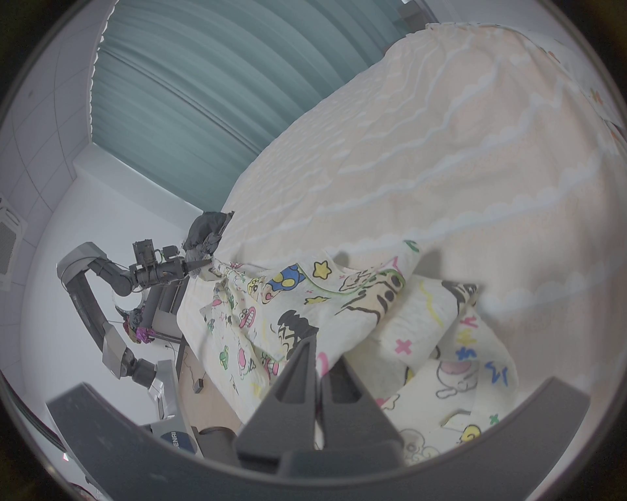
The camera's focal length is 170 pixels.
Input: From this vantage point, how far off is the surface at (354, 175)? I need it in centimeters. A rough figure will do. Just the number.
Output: 27
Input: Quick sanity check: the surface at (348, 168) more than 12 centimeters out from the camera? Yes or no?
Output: Yes
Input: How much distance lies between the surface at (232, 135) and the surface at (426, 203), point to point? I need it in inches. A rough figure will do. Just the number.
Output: 73
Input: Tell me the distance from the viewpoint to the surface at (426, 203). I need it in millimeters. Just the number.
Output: 158
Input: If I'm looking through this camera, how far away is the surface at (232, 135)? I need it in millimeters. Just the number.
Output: 1351
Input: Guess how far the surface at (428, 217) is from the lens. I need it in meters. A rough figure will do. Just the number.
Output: 0.15
